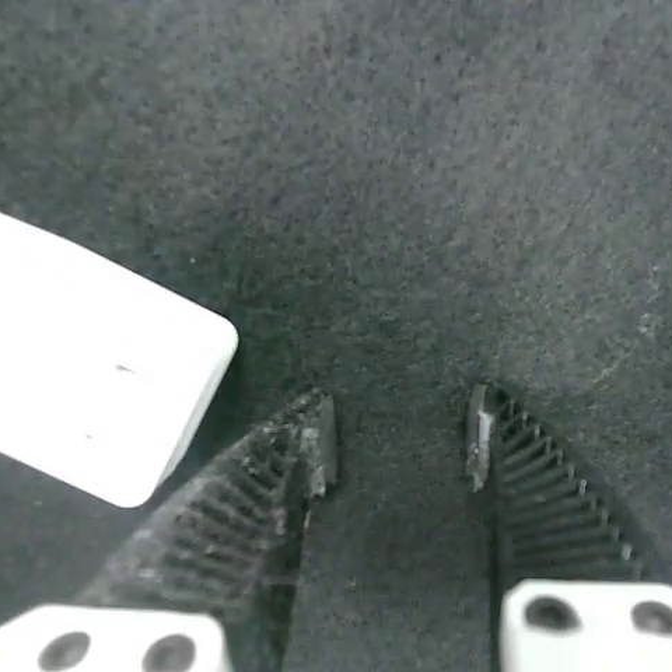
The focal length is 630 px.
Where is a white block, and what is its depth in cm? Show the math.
Position in the image: (80, 373)
Endpoints: (12, 456), (103, 258)
Apparent size = √((103 − 12)² + (456 − 258)²) = 218 px
Real size ≈ 3.3 cm
Depth = focal length × real size / apparent size = 630 × 3.3 / 218 = 9.5 cm
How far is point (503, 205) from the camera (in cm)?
11.2
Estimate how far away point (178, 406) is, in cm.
9.7
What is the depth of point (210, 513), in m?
0.09
